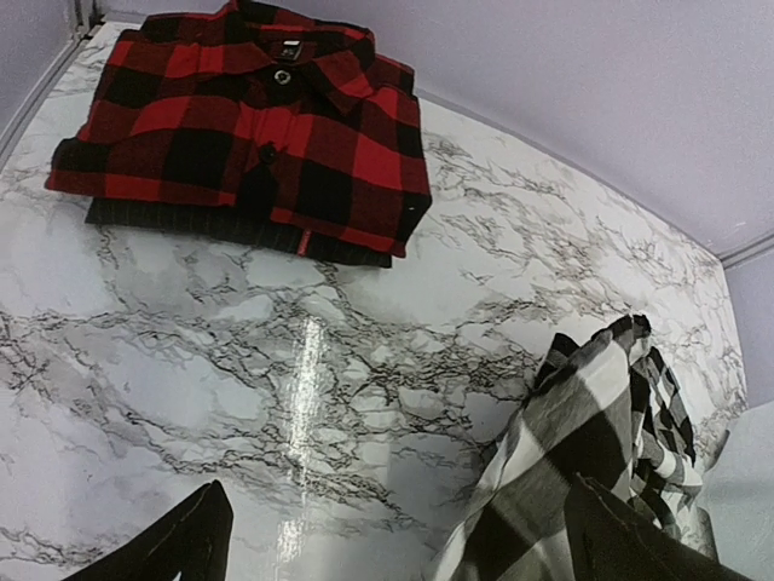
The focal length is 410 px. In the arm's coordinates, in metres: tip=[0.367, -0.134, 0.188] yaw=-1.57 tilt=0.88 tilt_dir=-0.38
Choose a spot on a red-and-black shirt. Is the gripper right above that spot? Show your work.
Red-and-black shirt: pixel (242, 133)
Going straight down, the gripper lands at: (287, 470)
Gap right in the image ≈ -0.058 m
Gap up in the image ≈ 0.195 m
Image right, in the arm's axes = (cos(yaw), sin(yaw)) = (cos(-1.57), sin(-1.57)) = (0.001, -1.000)
Image up, in the arm's axes = (-sin(yaw), cos(yaw)) = (1.000, 0.001)
Move = gap right × image right + gap up × image up = -0.058 × (0.001, -1.000) + 0.195 × (1.000, 0.001) = (0.195, 0.058) m
New position = tip + move = (0.367, -0.134) + (0.195, 0.058) = (0.562, -0.076) m
Distance to move = √(0.195² + 0.058²) = 0.203 m
Lined up (within 0.02 m)? 0.203 ≥ 0.02, so no
